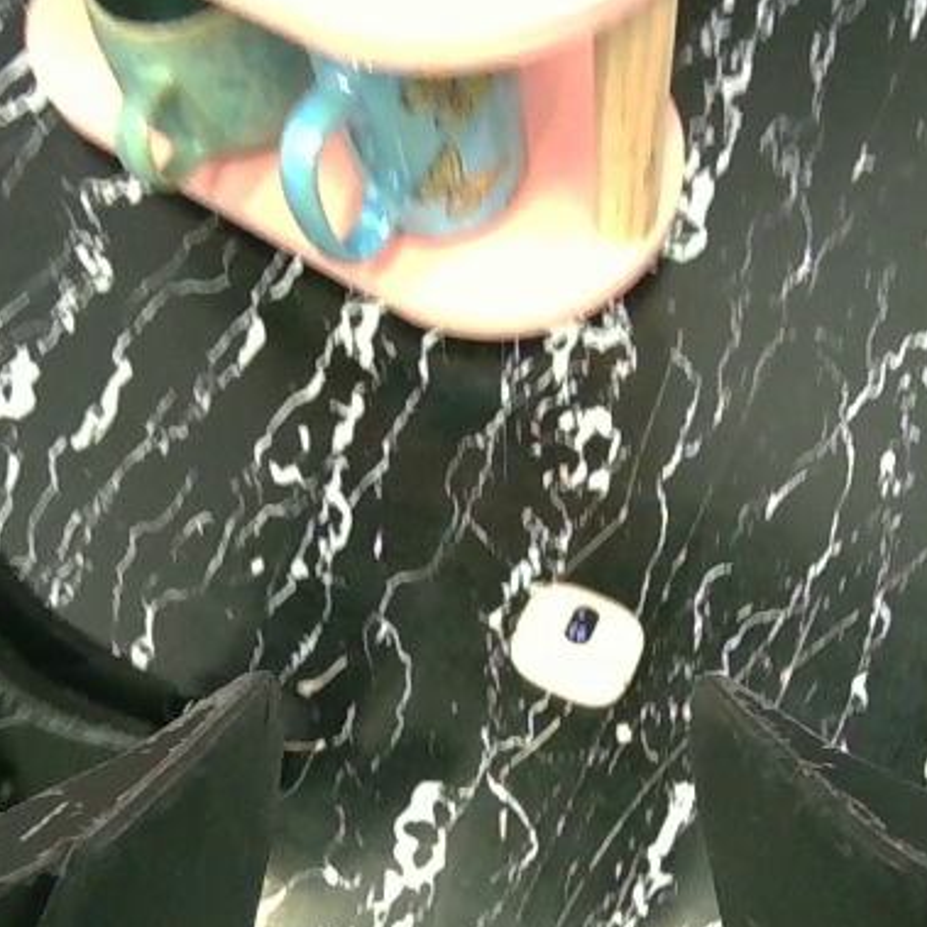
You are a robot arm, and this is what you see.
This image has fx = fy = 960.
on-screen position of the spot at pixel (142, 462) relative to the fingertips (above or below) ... Above
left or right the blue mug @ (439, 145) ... Left
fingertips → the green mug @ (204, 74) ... 387 mm
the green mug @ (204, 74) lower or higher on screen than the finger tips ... Higher
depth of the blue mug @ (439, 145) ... 393 mm
